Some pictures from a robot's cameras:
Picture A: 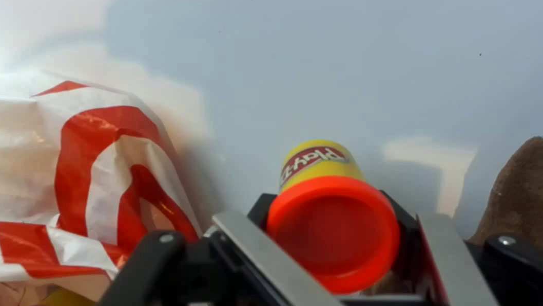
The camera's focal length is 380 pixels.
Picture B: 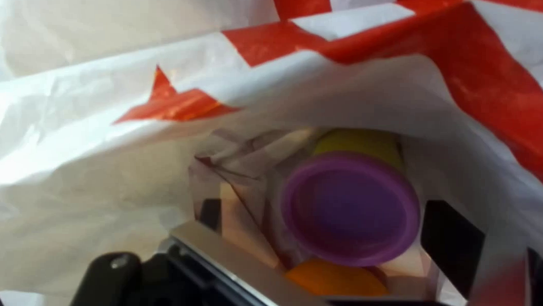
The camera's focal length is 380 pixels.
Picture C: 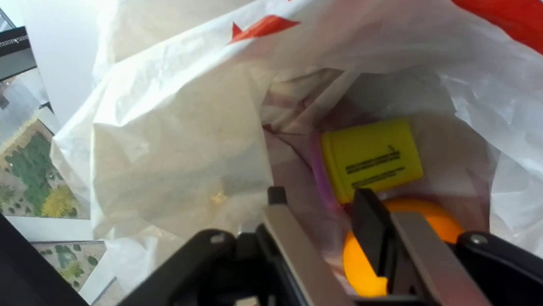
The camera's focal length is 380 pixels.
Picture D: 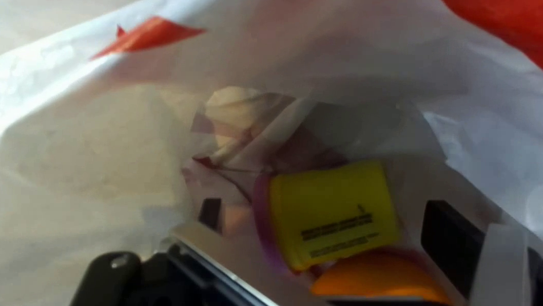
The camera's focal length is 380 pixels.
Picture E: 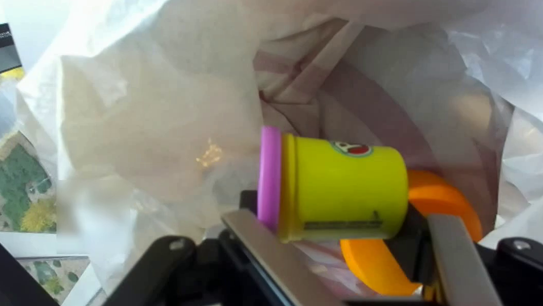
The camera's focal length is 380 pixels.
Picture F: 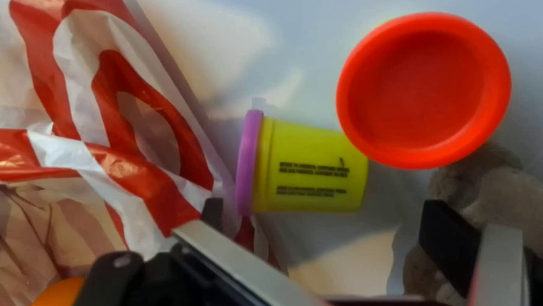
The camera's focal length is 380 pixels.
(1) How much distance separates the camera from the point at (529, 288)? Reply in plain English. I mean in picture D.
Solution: Measured from the camera, the point at (529, 288) is 9.3cm away.
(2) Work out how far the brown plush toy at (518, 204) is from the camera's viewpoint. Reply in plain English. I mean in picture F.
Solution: Measured from the camera, the brown plush toy at (518, 204) is 13.8cm away.
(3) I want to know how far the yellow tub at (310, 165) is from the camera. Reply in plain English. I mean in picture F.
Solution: The yellow tub at (310, 165) has a depth from the camera of 16.8cm.
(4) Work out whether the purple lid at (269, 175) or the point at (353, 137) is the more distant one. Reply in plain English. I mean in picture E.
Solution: Out of the purple lid at (269, 175) and the point at (353, 137), the one further from the camera is the point at (353, 137).
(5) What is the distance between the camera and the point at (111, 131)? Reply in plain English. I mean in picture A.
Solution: Along the camera's viewing axis, the point at (111, 131) is 19.2cm out.
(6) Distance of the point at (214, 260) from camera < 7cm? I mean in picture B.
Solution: No.
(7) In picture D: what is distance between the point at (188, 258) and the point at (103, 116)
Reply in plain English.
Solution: The distance of the point at (188, 258) from the point at (103, 116) is about 5.4cm.
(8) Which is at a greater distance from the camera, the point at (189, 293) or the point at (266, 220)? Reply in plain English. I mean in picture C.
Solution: In terms of distance to the camera, between the point at (189, 293) and the point at (266, 220) the larger belongs to the point at (266, 220).
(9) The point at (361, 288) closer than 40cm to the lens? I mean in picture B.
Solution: Yes.
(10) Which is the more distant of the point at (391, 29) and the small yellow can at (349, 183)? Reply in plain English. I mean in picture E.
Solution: Comparing the point at (391, 29) with the small yellow can at (349, 183), the object at greater depth is the point at (391, 29).
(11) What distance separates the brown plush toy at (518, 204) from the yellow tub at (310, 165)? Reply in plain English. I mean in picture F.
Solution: Between the brown plush toy at (518, 204) and the yellow tub at (310, 165), the distance is 7.7cm.
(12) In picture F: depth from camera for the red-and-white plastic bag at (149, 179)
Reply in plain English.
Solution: The photo places the red-and-white plastic bag at (149, 179) at a depth of 15.4cm.
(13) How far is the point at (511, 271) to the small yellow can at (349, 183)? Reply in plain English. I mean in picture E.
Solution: Going straight from the point at (511, 271) to the small yellow can at (349, 183) covers 5.5cm.
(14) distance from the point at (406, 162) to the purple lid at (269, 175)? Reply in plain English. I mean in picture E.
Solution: The straight-line distance between the point at (406, 162) and the purple lid at (269, 175) is 12.9cm.
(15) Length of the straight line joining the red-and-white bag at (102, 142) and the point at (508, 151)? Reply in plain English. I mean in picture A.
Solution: A string stretched from the red-and-white bag at (102, 142) to the point at (508, 151) would measure 21.8cm.
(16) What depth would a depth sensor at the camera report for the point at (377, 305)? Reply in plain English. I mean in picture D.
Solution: The distance between the camera and the point at (377, 305) comes out to 9.1cm.
